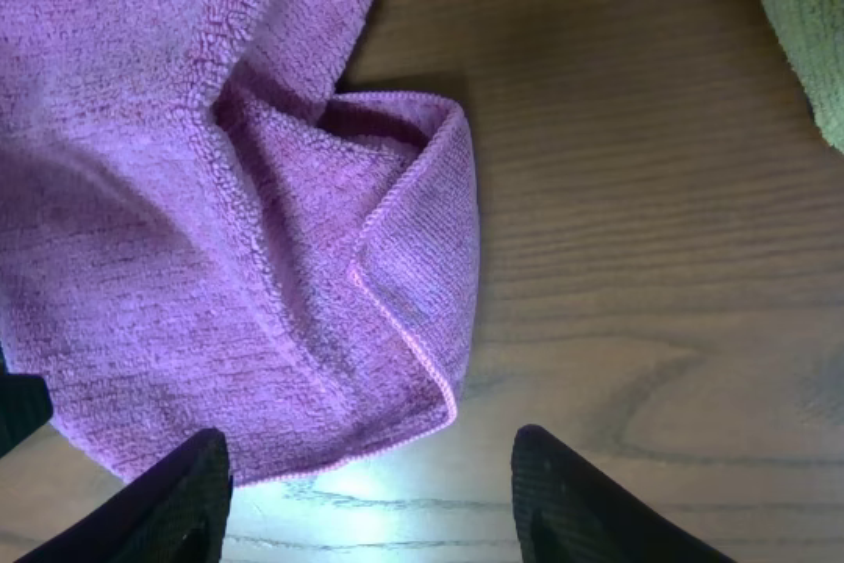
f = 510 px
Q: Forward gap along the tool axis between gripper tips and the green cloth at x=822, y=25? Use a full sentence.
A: Along the gripper's pointing direction, the green cloth at x=822, y=25 lies ahead of the fingertips by 12.4 centimeters.
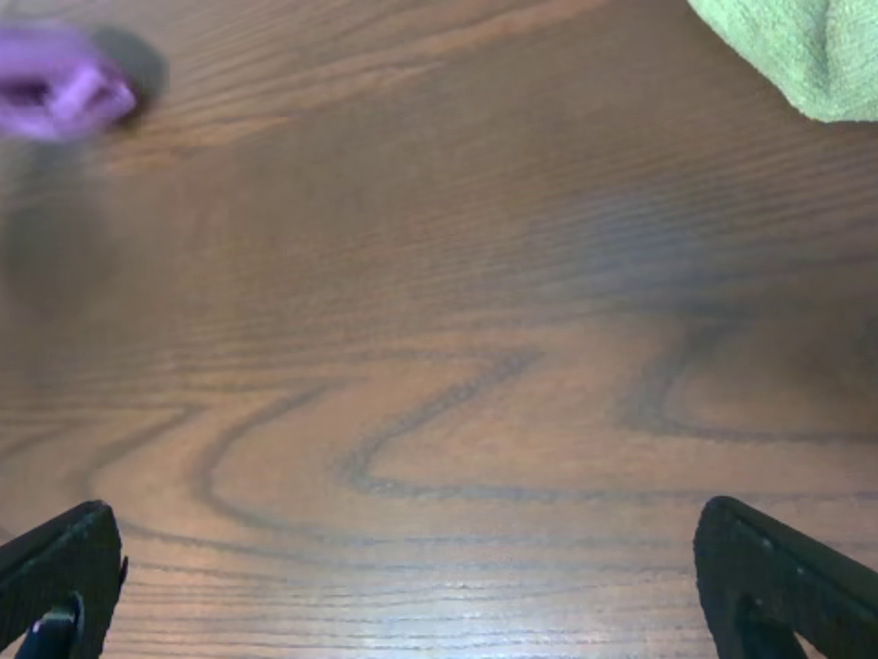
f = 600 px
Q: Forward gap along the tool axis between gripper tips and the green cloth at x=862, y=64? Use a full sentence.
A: Along the gripper's pointing direction, the green cloth at x=862, y=64 lies ahead of the fingertips by 17.9 centimeters.
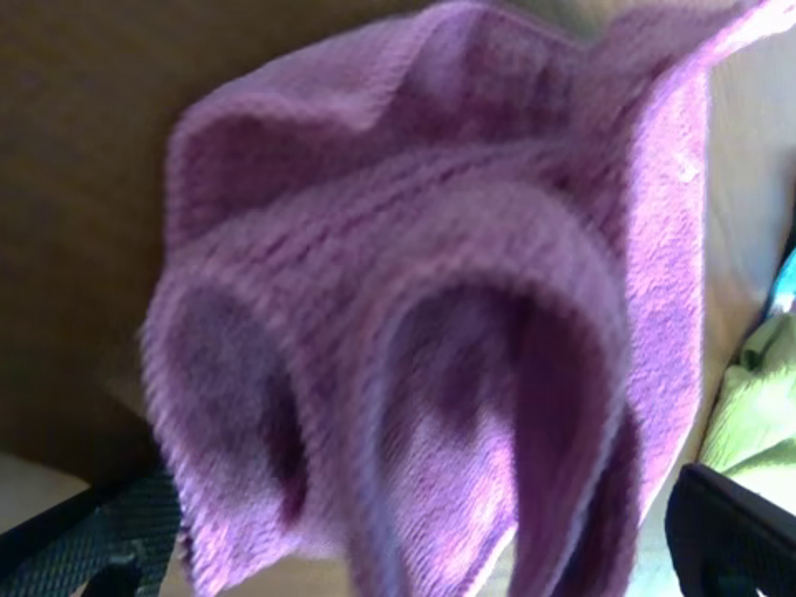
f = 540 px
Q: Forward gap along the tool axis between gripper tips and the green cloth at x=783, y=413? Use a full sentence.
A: Along the gripper's pointing direction, the green cloth at x=783, y=413 lies ahead of the fingertips by 26.9 centimeters.
